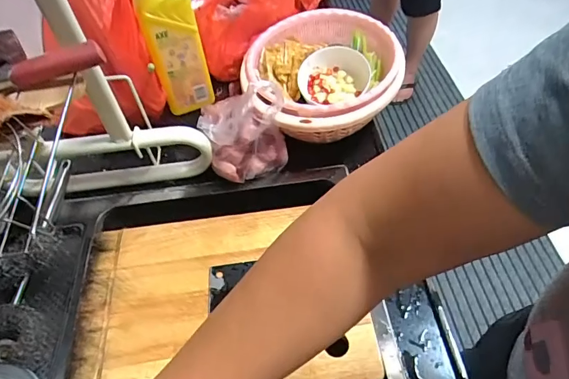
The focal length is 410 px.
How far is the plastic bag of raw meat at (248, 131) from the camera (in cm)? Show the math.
Opposite edges: (252, 84), (251, 179)
True span ~ 14.3 cm
Span in pixels = sqrt((252 - 251)**2 + (179 - 84)**2) = 95 px
Depth = focal length * true span / span in pixels = 410 * 14.3 / 95 = 61.7 cm
